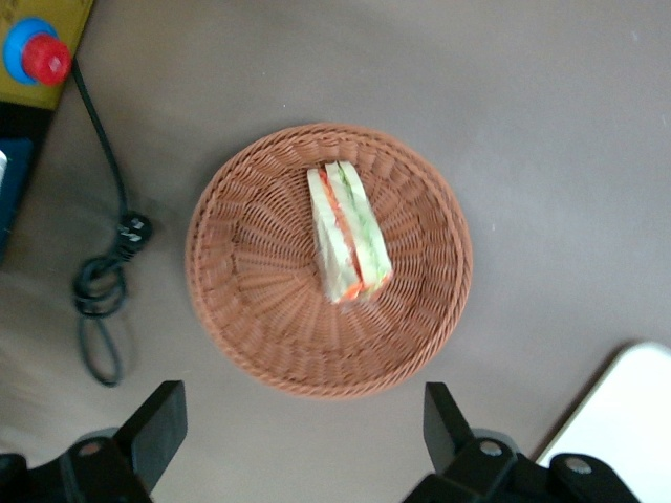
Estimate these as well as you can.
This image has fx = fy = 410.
What is the position of the sandwich expressed in the camera frame? Axes: x right, y up, z backward. Answer in cm.
(1.4, -0.4, -34.8)
how far is the red round button from the camera along each axis (x right, y up, z backward)? give three numbers in cm.
(-26.1, 17.8, -36.1)
